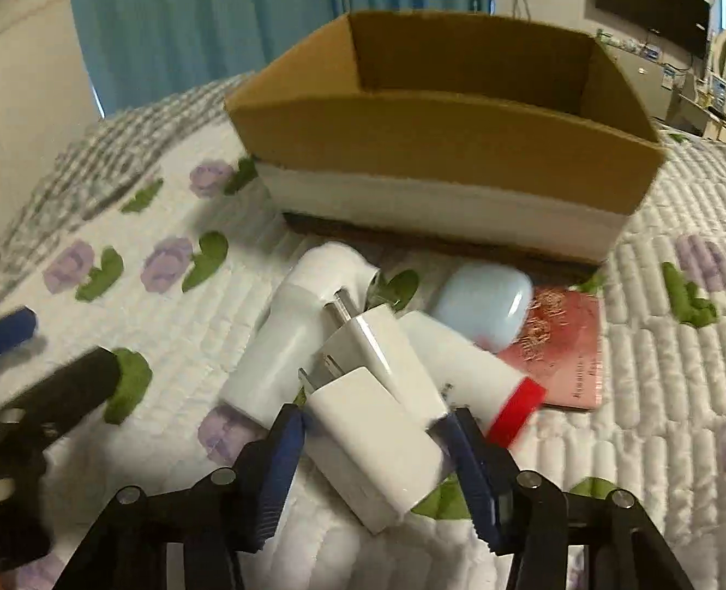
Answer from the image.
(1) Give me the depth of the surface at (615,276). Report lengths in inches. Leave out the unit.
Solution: 6.7
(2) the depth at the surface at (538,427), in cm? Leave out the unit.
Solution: 13.7
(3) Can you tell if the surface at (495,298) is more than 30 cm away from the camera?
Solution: no
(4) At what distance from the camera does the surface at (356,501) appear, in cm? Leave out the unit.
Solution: 10.7
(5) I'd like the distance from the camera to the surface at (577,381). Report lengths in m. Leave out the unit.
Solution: 0.141
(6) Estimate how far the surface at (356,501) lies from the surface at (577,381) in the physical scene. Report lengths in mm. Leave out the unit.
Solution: 121
